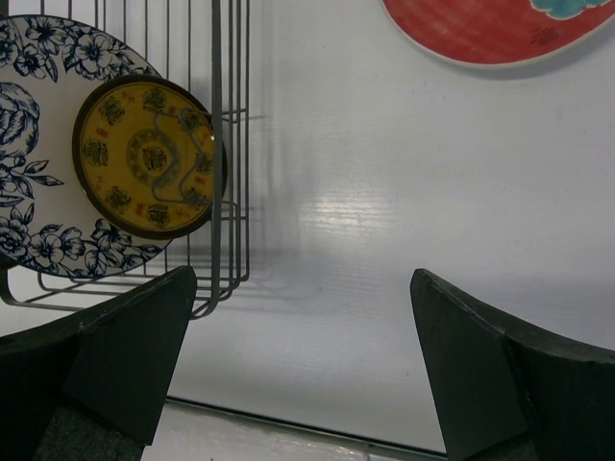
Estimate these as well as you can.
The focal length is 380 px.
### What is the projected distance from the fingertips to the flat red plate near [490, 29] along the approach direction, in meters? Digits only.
0.243

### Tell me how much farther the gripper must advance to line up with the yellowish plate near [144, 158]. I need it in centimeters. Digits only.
18.5

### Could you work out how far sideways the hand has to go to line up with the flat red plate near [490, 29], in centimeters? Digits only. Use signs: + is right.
+14.8

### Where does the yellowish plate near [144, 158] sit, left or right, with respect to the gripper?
left

